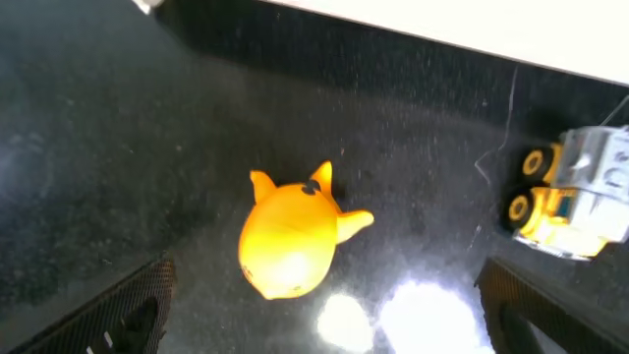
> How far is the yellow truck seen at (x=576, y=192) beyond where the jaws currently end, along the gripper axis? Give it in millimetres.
143 millimetres.
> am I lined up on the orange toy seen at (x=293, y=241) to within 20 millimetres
Nope.
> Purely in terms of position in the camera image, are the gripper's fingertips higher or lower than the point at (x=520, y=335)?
Higher.
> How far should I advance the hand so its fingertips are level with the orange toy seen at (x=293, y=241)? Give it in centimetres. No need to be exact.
7 centimetres.
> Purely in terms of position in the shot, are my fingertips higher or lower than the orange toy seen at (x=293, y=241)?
Lower.
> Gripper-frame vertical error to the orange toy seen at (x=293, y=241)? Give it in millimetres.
Down: 37 millimetres.
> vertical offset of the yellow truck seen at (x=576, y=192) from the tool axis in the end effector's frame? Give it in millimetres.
Down: 38 millimetres.
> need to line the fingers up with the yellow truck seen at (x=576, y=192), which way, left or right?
Right.
